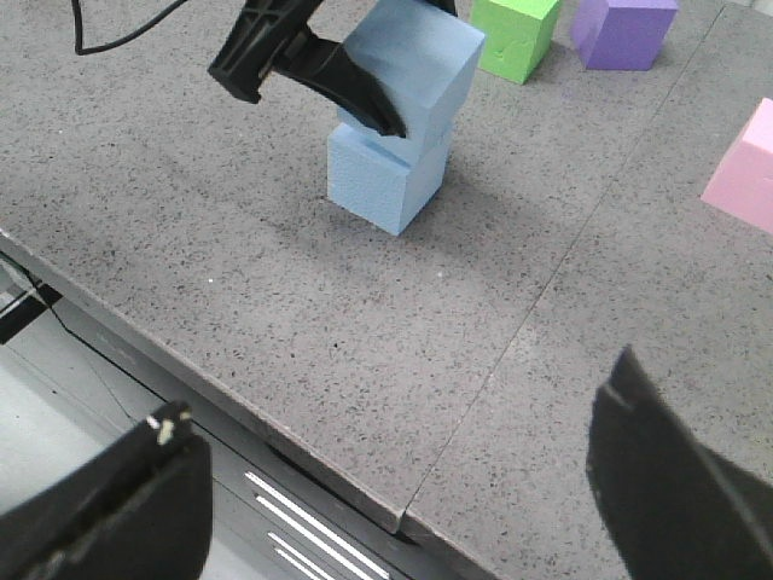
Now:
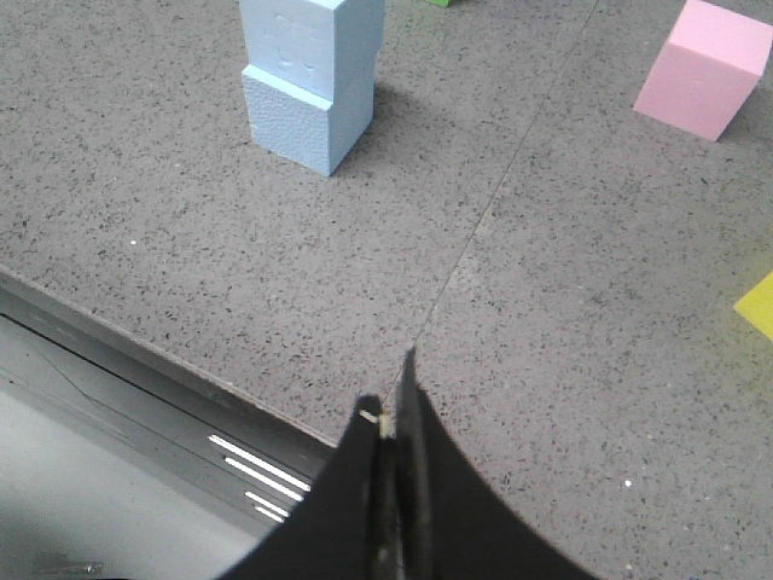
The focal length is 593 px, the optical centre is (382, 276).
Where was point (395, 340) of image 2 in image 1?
[449, 403]
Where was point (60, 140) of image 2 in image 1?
[154, 178]
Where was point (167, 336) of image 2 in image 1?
[232, 374]
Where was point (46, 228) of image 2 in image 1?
[132, 259]
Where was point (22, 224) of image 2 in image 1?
[111, 252]
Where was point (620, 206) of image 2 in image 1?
[682, 293]
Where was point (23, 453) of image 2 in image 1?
[55, 464]
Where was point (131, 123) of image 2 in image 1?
[218, 169]
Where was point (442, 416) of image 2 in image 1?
[491, 487]
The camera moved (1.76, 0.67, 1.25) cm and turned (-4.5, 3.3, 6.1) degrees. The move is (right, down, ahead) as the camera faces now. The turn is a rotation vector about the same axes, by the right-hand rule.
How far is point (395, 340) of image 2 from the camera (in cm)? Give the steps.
Match in image 1: (449, 403)
Lens distortion: small
Corrected for the turn = (449, 403) rotated by (4.5, -3.3, -6.1) degrees = (424, 349)
Disparity in x = 424 - 395 = 29 px
Pixels from centre = 424 - 382 = 42 px
Depth = (focal length * move right - pixels from centre * move ahead) / disparity = (593 * 1.76 - 42 * 1.25) / 29 = (1043.68 - 52.5) / 29 = 991.18 / 29 = 34.2 cm
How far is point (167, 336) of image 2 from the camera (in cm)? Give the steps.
Match in image 1: (232, 374)
Lens distortion: small
Corrected for the turn = (232, 374) rotated by (4.5, -3.3, -6.1) degrees = (206, 345)
Disparity in x = 206 - 167 = 39 px
Pixels from centre = 206 - 382 = -176 px
Depth = (focal length * move right - pixels from centre * move ahead) / disparity = (593 * 1.76 - (-176) * 1.25) / 39 = (1043.68 - (-220)) / 39 = 1263.68 / 39 = 32.4 cm
